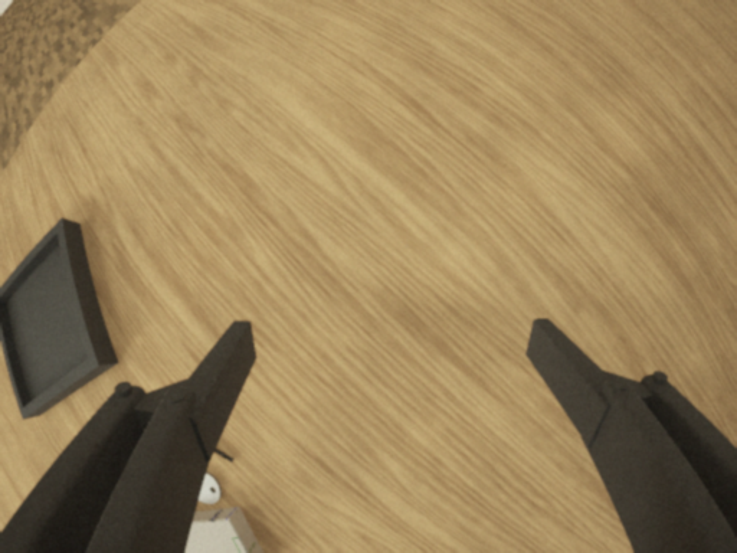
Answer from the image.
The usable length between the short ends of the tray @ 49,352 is 10 cm.
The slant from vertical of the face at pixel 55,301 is 90°.
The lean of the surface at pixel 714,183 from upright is 90°.
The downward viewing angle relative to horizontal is 83°.
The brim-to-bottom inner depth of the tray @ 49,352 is 1 cm.
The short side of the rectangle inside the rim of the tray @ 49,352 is 8 cm.
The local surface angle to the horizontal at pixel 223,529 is 1°.
